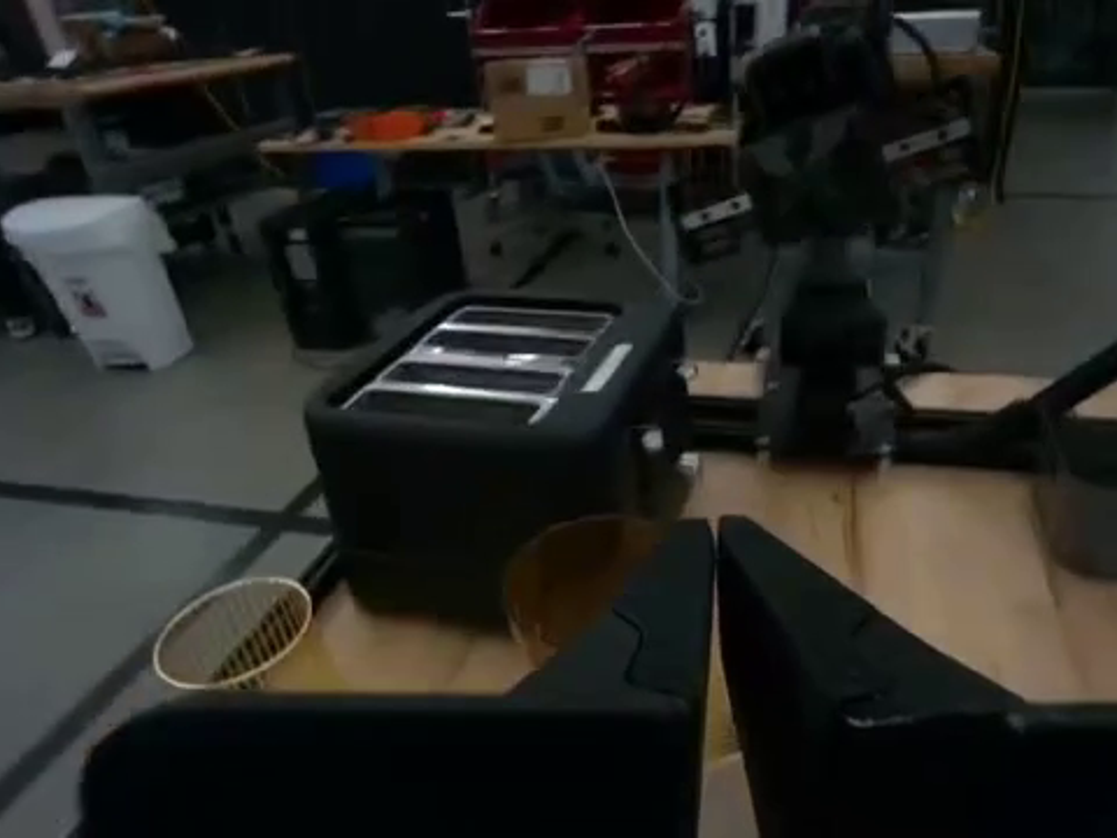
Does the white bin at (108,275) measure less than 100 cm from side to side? yes
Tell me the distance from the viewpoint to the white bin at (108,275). 257.0 cm
